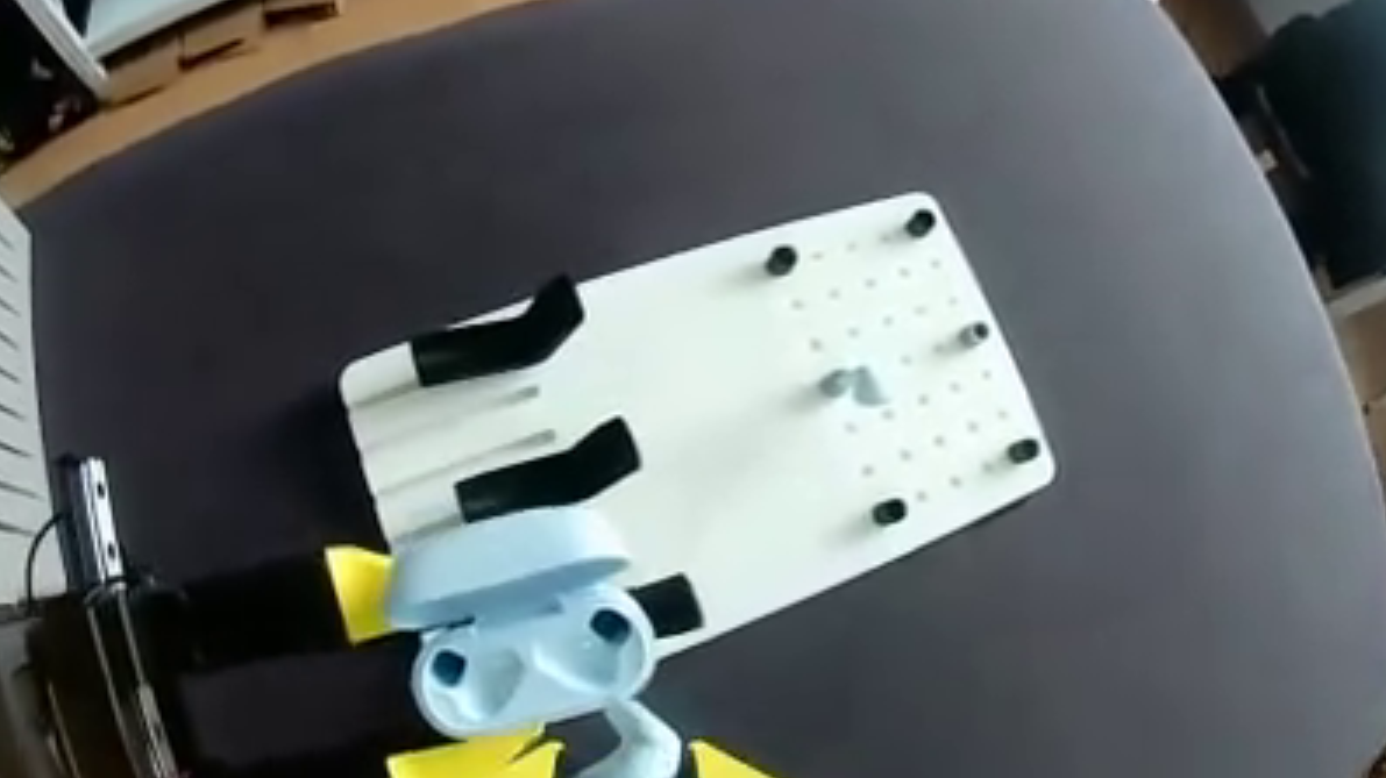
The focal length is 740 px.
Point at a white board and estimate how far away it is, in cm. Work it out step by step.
Position in the image: (703, 347)
Endpoints: (635, 270), (766, 612)
Apparent span = √((766 - 635)² + (612 - 270)²) = 366 px
True span ≈ 15.7 cm
Depth = focal length · true span / apparent span = 740 · 15.7 / 366 = 31.7 cm
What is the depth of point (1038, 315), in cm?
34.1
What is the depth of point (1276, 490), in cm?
34.9
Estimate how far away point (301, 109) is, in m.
0.318
